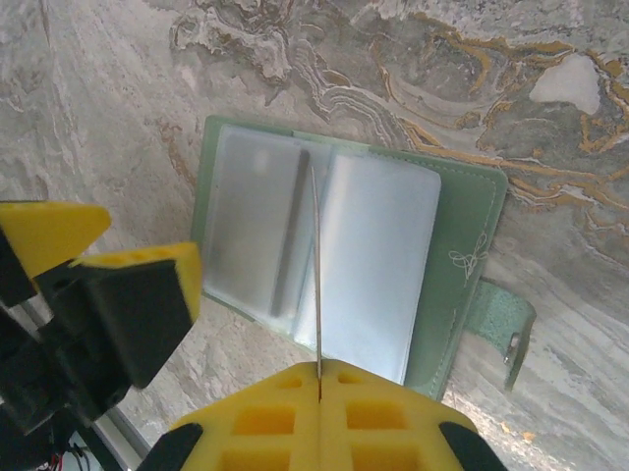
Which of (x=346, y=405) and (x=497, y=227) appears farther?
(x=497, y=227)

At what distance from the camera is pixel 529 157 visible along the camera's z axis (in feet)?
0.45

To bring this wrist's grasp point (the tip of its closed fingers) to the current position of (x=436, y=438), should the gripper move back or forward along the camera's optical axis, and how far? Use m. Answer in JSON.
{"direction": "back", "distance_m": 0.034}

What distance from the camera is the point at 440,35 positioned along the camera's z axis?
6.01 inches

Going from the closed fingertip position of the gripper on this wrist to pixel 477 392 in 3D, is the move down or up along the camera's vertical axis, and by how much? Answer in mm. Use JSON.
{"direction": "down", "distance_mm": 27}

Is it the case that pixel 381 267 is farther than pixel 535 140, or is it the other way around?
pixel 381 267

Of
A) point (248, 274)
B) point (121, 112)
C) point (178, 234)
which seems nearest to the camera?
point (248, 274)

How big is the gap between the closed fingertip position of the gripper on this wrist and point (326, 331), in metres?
0.09

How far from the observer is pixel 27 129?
36.5 cm

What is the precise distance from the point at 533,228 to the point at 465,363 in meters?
0.06

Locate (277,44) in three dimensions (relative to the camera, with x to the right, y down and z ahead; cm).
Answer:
(-2.0, -9.9, 19.7)

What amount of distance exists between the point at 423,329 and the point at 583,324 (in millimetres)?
57

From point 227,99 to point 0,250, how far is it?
152mm

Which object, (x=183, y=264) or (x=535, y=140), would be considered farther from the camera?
(x=183, y=264)

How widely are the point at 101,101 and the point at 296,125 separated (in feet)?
0.62

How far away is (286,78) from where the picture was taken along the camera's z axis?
195 millimetres

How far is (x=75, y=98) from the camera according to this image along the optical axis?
31.2 cm

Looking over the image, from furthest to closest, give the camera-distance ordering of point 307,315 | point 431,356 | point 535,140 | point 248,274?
1. point 248,274
2. point 307,315
3. point 431,356
4. point 535,140

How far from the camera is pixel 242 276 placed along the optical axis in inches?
8.56

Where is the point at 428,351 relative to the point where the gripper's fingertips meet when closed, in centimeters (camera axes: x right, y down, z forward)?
(4.6, 1.3, 6.7)

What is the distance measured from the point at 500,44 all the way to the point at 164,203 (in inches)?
8.24

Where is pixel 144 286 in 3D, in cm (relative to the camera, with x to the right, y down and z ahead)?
(-7.0, 2.1, 15.7)

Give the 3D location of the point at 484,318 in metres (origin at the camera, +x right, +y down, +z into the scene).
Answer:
(0.065, 0.032, 0.148)

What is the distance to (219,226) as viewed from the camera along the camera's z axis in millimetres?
226

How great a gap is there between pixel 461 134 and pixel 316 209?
6.9 centimetres

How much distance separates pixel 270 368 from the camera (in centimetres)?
20.9

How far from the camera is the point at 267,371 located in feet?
0.69
